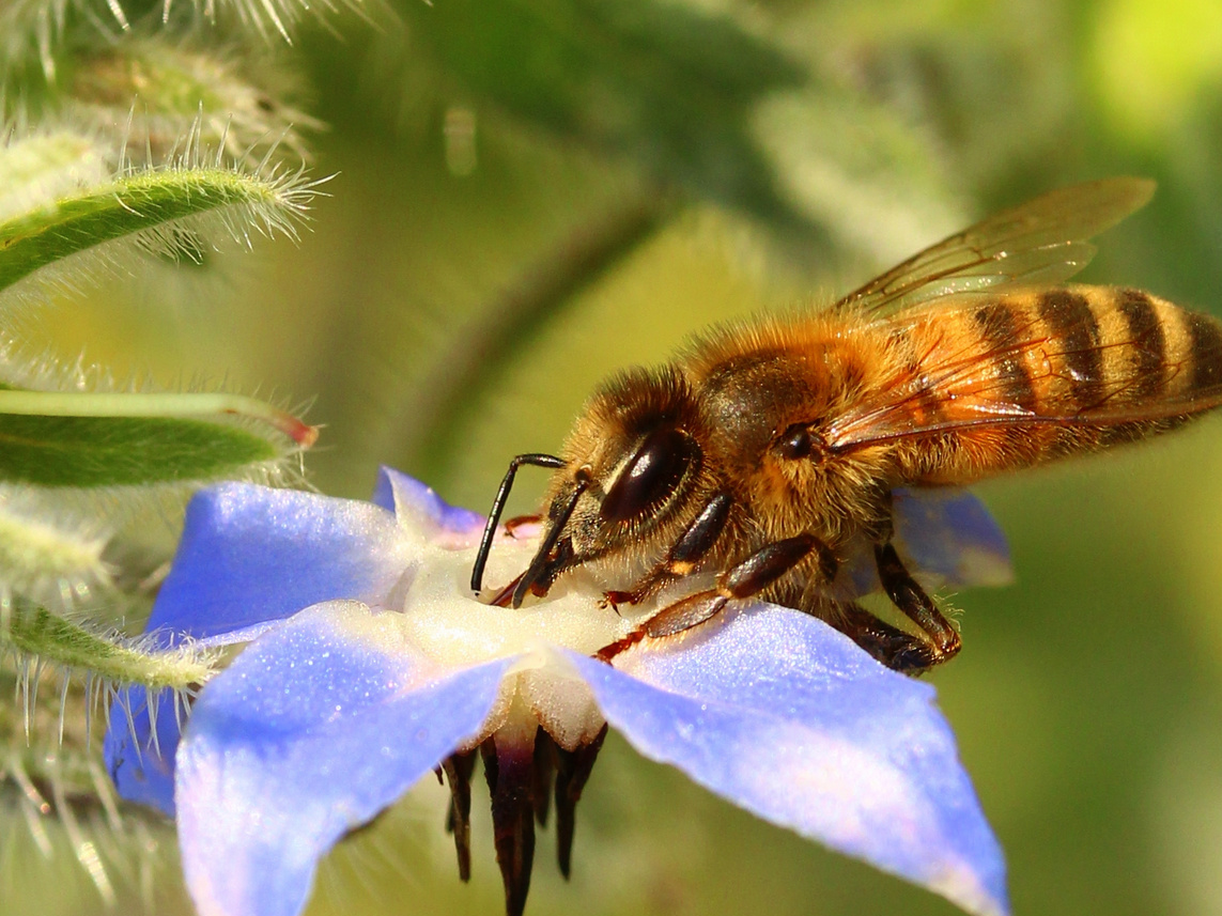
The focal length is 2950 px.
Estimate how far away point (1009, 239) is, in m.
0.068
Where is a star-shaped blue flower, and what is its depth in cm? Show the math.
Pixel: (511, 694)
Edges: (125, 700), (944, 720)
Size in the image = sqrt((944 - 125)^2 + (720 - 700)^2) = 819 px
Real size ≈ 1.5 cm
Distance from the camera = focal length * real size / size in the image = 2950 * 1.5 / 819 = 5.4 cm
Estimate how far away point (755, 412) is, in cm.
6.1
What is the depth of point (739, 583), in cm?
5.9
